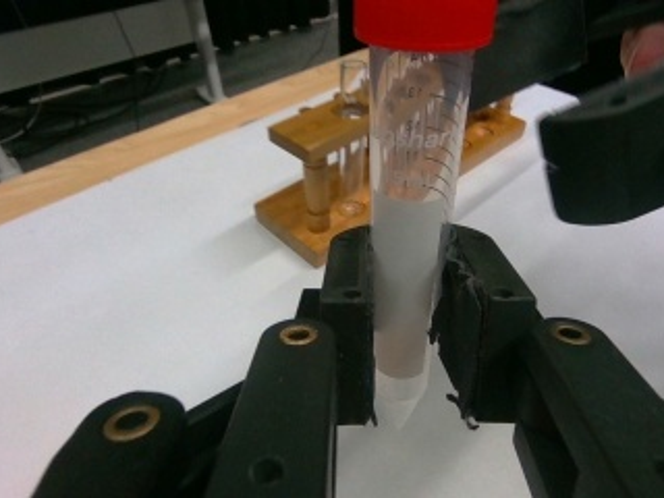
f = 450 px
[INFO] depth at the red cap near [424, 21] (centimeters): 6.3
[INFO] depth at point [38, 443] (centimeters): 21.6
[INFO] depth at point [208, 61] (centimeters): 170.2
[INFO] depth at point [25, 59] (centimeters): 142.2
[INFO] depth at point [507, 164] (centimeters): 36.2
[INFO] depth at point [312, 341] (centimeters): 6.9
